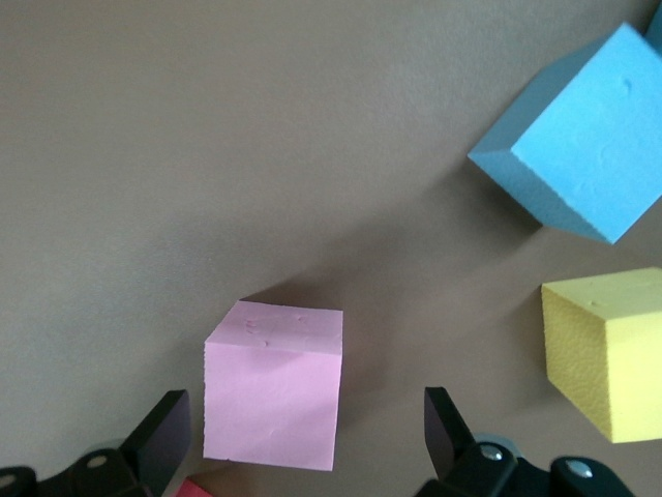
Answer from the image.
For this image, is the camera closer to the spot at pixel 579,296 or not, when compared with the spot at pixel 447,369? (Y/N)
Y
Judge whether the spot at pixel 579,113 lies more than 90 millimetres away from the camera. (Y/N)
Y
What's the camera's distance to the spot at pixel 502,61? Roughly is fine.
206 millimetres
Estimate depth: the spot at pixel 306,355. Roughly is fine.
175 millimetres
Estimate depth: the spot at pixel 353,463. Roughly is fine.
255 millimetres
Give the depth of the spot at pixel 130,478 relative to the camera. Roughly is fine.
94 millimetres
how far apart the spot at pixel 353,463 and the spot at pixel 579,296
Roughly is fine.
168 millimetres
